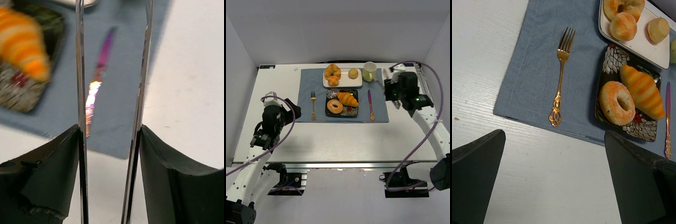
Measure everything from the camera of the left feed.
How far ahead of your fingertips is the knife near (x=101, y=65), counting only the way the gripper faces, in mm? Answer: 213 mm from the fingertips.
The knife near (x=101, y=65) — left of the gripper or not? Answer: Yes.
